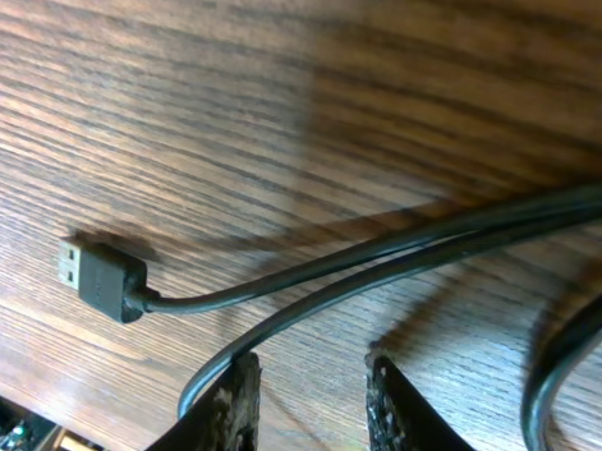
[INFO] depth reading for the surface at 389,420: 7.0 centimeters
[INFO] the surface at 7,316 distance to camera: 20.0 centimeters
[INFO] far object the surface at 441,313 vs the surface at 382,61: the surface at 441,313
[INFO] the surface at 485,266 observed depth: 6.4 centimeters
[INFO] the surface at 476,312 distance from viewpoint: 7.2 centimeters
[INFO] range to the surface at 421,33: 4.6 centimeters
